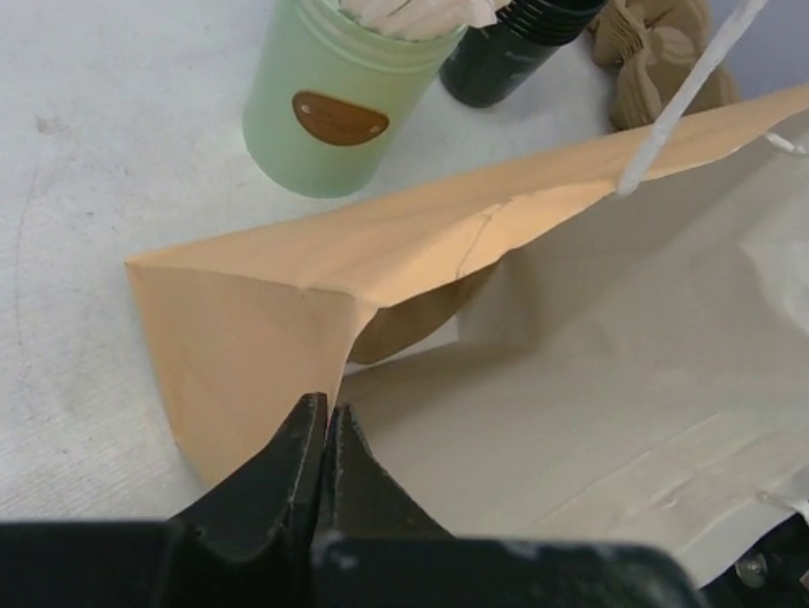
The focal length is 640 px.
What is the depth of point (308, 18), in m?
0.319
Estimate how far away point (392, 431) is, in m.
0.326
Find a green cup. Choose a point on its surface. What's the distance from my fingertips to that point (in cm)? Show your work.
Where the fingertips would meet: at (328, 414), depth: about 14.9 cm
Green cup: at (337, 84), depth: about 34.6 cm
Ahead = object depth - fingertip depth = 34.6 - 14.9 = 19.7 cm
Right of the fingertips: about -0.2 cm
Down from the fingertips: about -15.7 cm
Total distance = sqrt(ahead^2 + right^2 + down^2) = sqrt(19.7^2 + (-0.2)^2 + (-15.7)^2) = 25.2 cm
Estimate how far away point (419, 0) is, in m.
0.274
